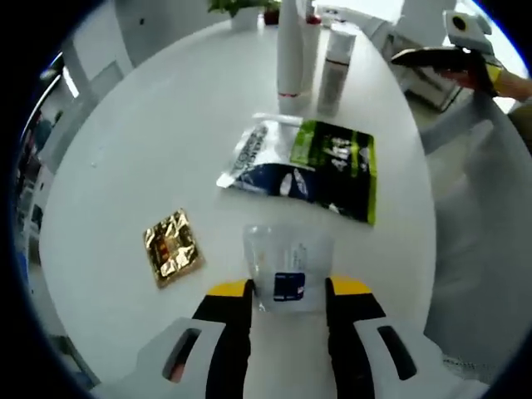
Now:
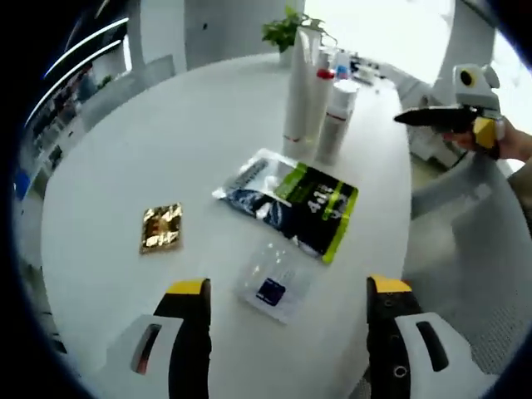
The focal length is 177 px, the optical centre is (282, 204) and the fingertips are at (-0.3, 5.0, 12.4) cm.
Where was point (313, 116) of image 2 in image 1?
[307, 67]
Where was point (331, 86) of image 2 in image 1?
[324, 32]
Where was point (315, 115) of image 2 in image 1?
[309, 66]
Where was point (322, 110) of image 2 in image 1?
[314, 58]
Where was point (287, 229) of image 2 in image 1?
[319, 199]
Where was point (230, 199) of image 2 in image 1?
[241, 182]
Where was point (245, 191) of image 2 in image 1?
[256, 167]
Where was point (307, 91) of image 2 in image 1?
[300, 41]
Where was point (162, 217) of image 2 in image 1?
[166, 234]
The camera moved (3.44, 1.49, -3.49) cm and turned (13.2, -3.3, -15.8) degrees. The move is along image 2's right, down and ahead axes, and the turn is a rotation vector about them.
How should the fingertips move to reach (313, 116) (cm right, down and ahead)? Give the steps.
Same point in image 1: (307, 67)
Lens distortion: too large to triangulate
Estimated depth ~ 22.5 cm
Right of the camera ~ 4.3 cm
Down from the camera ~ -12.4 cm
Offset = (right, down, depth) - fingertips = (4.3, -12.4, 22.5) - (-0.3, 5.0, 12.4) = (4.6, -17.4, 10.1) cm
Would the fingertips close on that exact spot? no
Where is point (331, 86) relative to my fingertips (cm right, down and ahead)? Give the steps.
Same point in image 1: (324, 32)
Lens distortion: too large to triangulate
Estimated depth ~ 20.4 cm
Right of the camera ~ 6.9 cm
Down from the camera ~ -16.7 cm
Offset = (right, down, depth) - fingertips = (6.9, -16.7, 20.4) - (-0.3, 5.0, 12.4) = (7.2, -21.7, 8.0) cm
Would the fingertips close on that exact spot? no
